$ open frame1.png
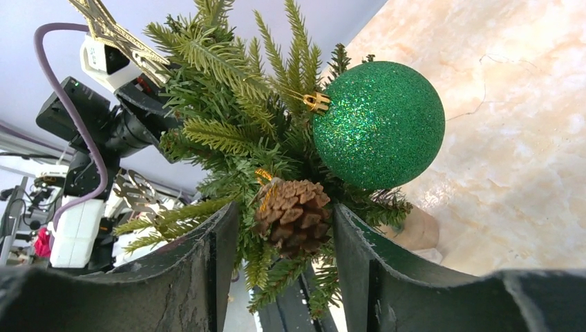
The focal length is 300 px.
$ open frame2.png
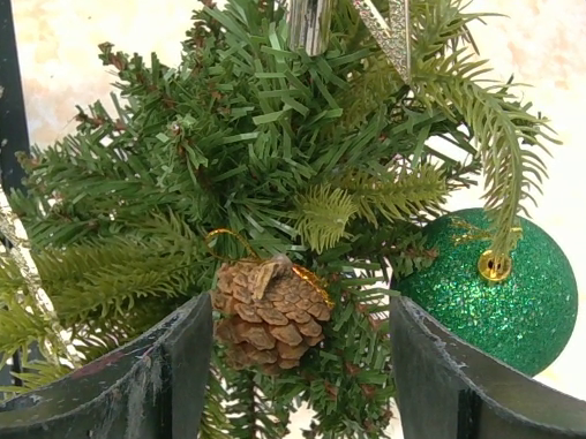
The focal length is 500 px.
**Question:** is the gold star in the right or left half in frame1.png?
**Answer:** left

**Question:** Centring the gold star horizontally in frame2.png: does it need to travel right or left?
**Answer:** left

